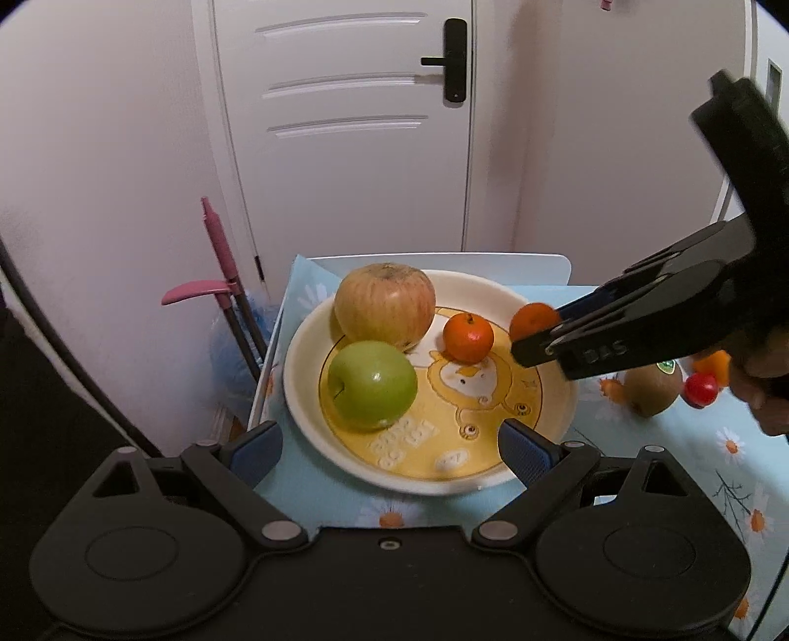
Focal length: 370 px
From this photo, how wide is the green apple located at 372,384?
~5.4 cm
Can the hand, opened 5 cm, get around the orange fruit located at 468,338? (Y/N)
Y
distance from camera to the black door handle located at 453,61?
~82.8 cm
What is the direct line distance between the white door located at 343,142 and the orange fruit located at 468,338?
~100.0 cm
